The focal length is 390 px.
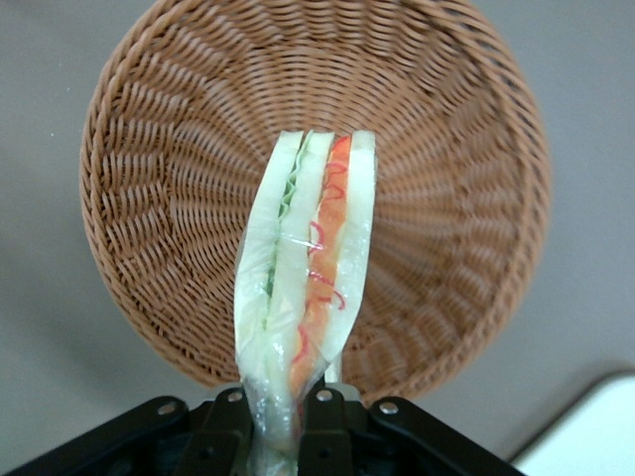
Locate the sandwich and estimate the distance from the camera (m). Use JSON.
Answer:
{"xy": [303, 269], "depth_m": 0.145}

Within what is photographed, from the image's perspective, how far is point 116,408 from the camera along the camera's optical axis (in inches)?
14.15

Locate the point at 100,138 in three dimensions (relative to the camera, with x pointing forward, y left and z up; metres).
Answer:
(0.240, 0.138, 0.066)

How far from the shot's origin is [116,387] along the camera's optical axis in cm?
35.4

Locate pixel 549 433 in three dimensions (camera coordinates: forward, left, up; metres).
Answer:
(0.316, -0.189, -0.158)

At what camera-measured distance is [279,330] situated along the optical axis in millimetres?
134

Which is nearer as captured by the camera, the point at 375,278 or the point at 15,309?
the point at 375,278

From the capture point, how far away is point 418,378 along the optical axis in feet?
0.832

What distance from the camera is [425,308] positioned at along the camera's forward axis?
0.279 meters

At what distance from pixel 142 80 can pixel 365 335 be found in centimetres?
23.2

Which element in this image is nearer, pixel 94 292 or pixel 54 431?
pixel 94 292

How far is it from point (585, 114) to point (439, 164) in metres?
0.103

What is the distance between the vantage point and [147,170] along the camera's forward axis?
10.83 inches

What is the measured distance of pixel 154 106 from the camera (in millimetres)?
255

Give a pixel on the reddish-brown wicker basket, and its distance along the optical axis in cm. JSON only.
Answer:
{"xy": [170, 178], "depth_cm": 28.6}

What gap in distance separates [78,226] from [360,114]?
246 mm

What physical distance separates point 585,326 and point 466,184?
0.151 meters

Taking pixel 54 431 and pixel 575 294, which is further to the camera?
pixel 54 431

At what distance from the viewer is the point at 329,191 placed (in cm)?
16.0
